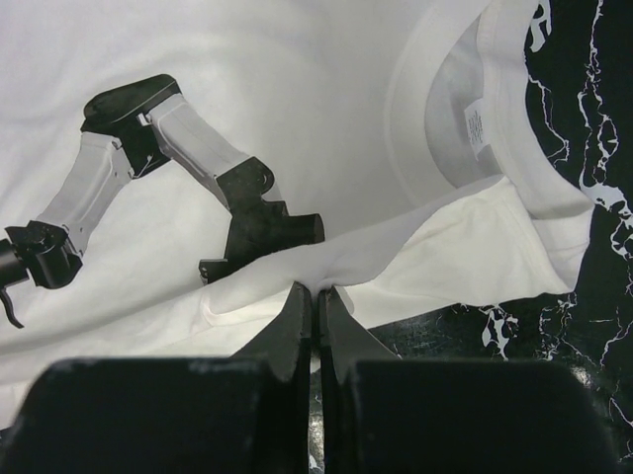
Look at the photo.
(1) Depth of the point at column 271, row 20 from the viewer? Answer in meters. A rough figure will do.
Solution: 0.24 m.
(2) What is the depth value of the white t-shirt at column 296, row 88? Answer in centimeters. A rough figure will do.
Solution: Its depth is about 26 cm.
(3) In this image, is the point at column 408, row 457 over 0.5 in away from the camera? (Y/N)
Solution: Y
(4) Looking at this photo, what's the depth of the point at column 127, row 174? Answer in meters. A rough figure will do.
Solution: It's about 0.29 m away.
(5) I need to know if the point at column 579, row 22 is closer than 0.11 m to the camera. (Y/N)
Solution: N
